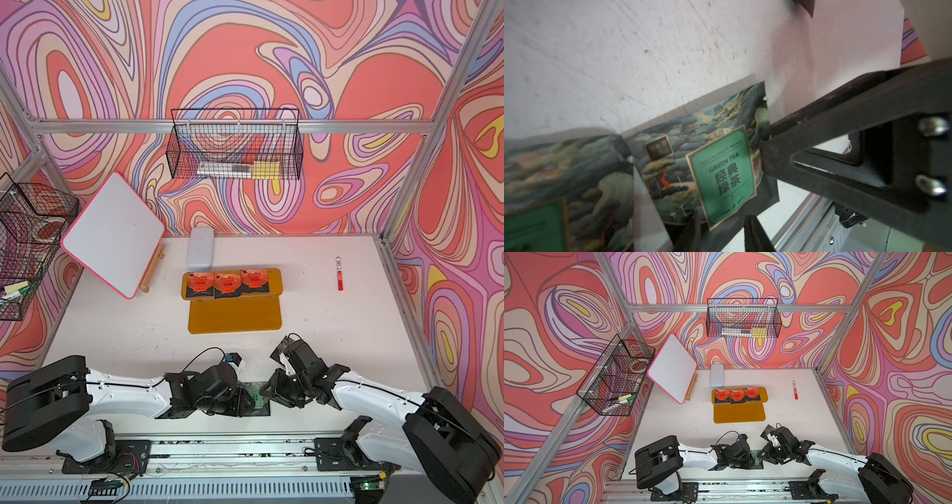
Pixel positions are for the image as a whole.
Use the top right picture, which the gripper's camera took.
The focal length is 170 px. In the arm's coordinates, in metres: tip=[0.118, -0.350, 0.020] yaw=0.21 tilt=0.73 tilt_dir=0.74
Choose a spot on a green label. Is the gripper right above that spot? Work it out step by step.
Green label: pixel (722, 183)
Where the gripper would land: (713, 217)
Gap right in the image: about 0.006 m
Gap up in the image: about 0.018 m
Image right, in the arm's axes = (cos(yaw), sin(yaw)) = (cos(0.21), sin(0.21)) = (0.978, 0.208)
Image up, in the arm's axes = (-sin(yaw), cos(yaw)) = (-0.208, 0.978)
Move = gap right * image right + gap up * image up = 0.006 * (0.978, 0.208) + 0.018 * (-0.208, 0.978) = (0.002, 0.019) m
Target = tip + move = (0.118, -0.350) + (0.002, 0.019) = (0.120, -0.331) m
Length of the move = sqrt(0.002^2 + 0.019^2) = 0.019 m
Lined up (within 0.02 m)? 0.019 < 0.02, so yes
